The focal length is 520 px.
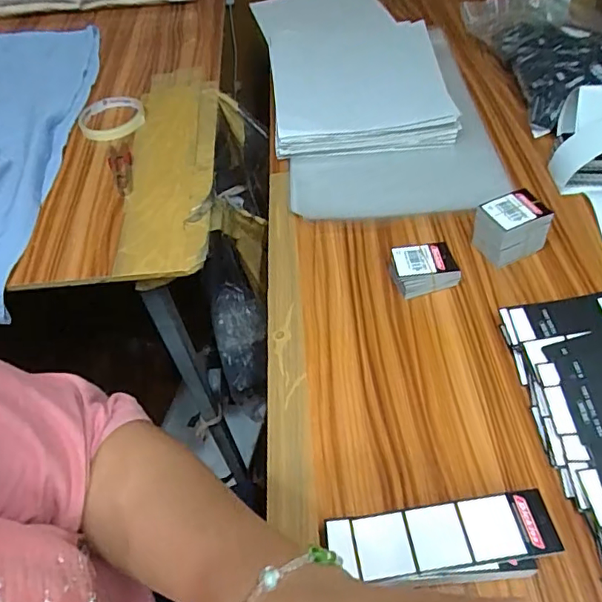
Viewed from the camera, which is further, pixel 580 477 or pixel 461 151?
pixel 461 151

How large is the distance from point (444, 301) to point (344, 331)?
96mm

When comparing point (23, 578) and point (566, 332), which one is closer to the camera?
point (23, 578)

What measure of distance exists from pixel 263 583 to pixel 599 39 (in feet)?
2.19

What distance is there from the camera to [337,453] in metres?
0.38

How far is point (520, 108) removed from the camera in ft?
2.12

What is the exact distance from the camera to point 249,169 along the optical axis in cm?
82.4

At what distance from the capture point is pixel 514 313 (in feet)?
1.38

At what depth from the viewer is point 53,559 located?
0.761 feet

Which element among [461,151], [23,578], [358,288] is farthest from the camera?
[461,151]

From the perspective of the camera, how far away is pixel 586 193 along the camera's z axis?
53.7 cm

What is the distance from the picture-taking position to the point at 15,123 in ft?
2.74

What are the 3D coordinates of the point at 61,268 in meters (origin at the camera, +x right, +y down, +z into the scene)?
(-0.237, -0.032, 0.513)

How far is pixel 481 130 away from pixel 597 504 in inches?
16.63

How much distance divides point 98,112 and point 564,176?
57.6 centimetres

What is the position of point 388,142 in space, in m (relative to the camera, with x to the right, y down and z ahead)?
(0.101, -0.184, 0.601)

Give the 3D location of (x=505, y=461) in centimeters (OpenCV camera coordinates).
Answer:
(14.3, 11.3, 36.4)

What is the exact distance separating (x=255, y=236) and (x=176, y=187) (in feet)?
0.35

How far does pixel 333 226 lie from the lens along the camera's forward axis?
52.7cm

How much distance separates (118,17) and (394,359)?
2.902ft

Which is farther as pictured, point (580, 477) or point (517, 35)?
point (517, 35)

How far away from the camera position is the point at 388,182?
61.5 centimetres

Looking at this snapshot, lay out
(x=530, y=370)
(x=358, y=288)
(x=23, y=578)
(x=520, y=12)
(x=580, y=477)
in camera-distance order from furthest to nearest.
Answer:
(x=520, y=12)
(x=358, y=288)
(x=530, y=370)
(x=580, y=477)
(x=23, y=578)
